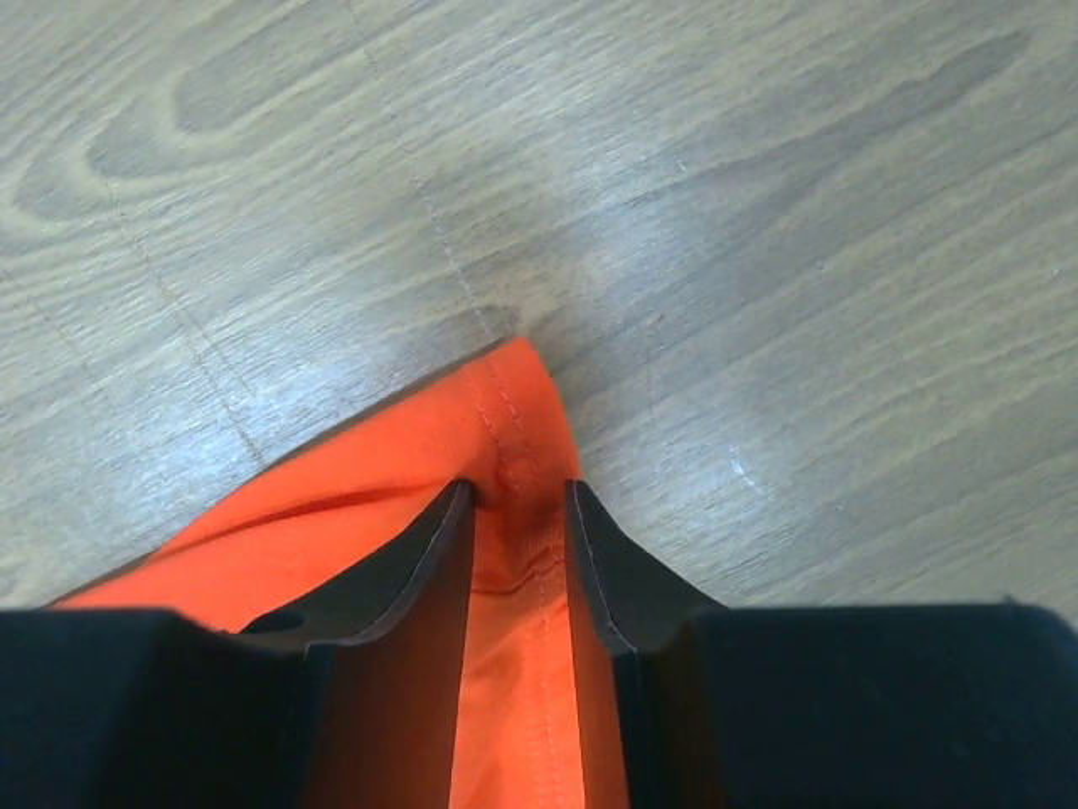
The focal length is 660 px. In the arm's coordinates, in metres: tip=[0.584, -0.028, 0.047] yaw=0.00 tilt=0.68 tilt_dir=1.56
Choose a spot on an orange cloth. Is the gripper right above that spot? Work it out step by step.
Orange cloth: at (489, 425)
Where the gripper would land: (518, 469)
Error right in the picture ≈ -0.007 m
Error up in the picture ≈ 0.011 m
Picture right, in the arm's axes = (cos(yaw), sin(yaw)) = (cos(0.00), sin(0.00)) = (1.000, 0.000)
Picture up, in the arm's axes = (-sin(yaw), cos(yaw)) = (0.000, 1.000)
Move = error right · picture right + error up · picture up = -0.007 · (1.000, 0.000) + 0.011 · (0.000, 1.000) = (-0.007, 0.011) m
Goal = tip + move = (0.584, -0.028) + (-0.007, 0.011) = (0.577, -0.017) m
Length of the move = √((-0.007)² + 0.011²) = 0.013 m
Lined up (within 0.02 m)? 0.013 < 0.02, so yes
